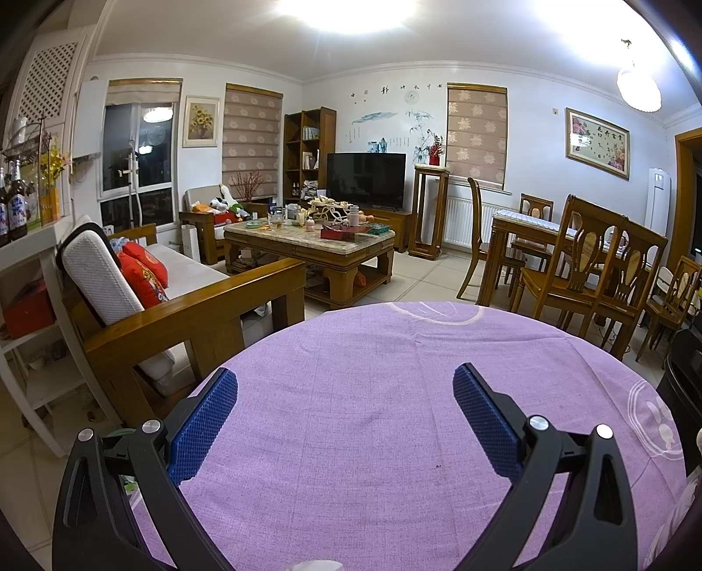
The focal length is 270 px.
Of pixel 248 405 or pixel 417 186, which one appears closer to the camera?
pixel 248 405

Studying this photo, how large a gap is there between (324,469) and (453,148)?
3712 mm

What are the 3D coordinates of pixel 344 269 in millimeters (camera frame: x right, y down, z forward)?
(-5, -162, 1718)

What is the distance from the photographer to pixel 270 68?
300.0 centimetres

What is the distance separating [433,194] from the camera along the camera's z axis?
3105 mm

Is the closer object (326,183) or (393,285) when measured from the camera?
(393,285)

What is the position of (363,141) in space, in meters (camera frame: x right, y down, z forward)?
(0.261, -2.271, 3.568)

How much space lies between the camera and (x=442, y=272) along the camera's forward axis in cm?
271.5

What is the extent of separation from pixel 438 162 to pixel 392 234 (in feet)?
4.663

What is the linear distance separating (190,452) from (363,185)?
145.55 inches

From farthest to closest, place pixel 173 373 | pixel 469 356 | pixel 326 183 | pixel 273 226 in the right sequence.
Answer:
pixel 326 183 > pixel 273 226 > pixel 173 373 > pixel 469 356

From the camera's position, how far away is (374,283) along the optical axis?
2.152 metres

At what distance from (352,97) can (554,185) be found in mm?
3106

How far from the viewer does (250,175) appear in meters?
3.623

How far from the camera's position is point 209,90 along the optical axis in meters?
2.513

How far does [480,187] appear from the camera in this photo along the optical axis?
293.4 cm

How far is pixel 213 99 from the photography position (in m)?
2.628
